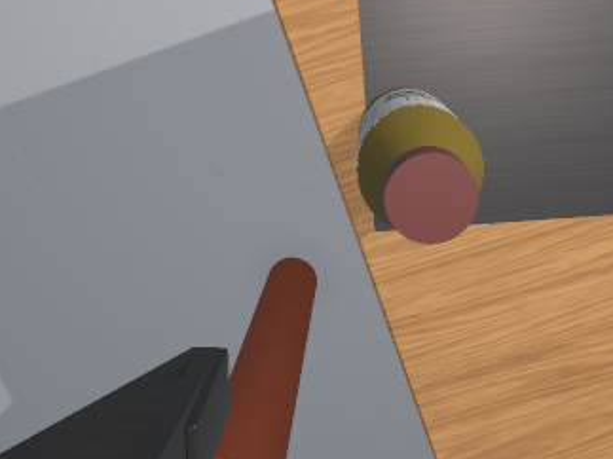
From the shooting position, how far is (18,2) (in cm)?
113.2

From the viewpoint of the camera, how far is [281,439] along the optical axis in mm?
729

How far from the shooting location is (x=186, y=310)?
126.8 cm

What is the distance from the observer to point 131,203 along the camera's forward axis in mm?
1217

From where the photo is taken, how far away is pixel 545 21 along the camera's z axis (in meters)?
0.32

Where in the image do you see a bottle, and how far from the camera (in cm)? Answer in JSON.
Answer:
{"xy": [424, 175], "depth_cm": 20.8}

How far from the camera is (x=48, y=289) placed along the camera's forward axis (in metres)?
1.28
